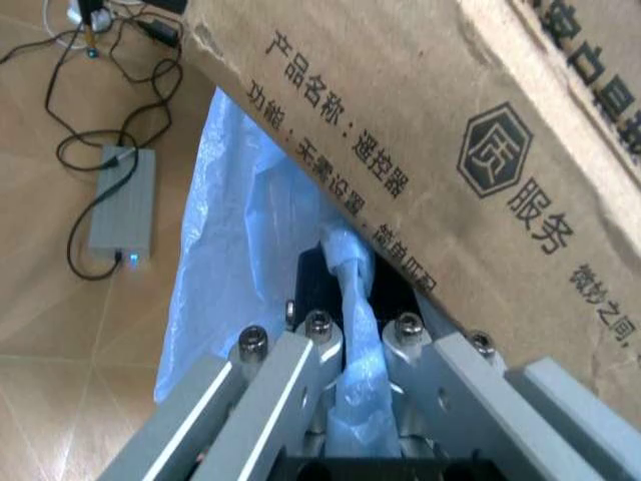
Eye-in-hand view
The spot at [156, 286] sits 849 millimeters from the camera.
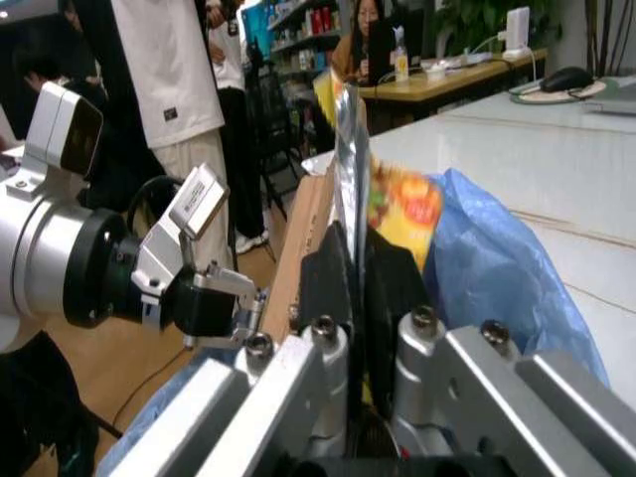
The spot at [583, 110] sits 651 millimeters from the camera.
